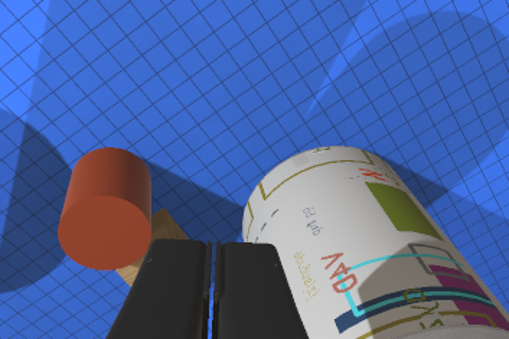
* **left or right from the gripper to the can located at 398,325:** Right
* **left or right from the gripper to the cylinder located at 107,209:** Left
* **left or right from the gripper to the spot at pixel 108,276:** Left
* **left or right from the gripper to the spot at pixel 29,5:** Left
* **the cylinder located at 107,209 depth along approach from the fingertips:** 3 inches
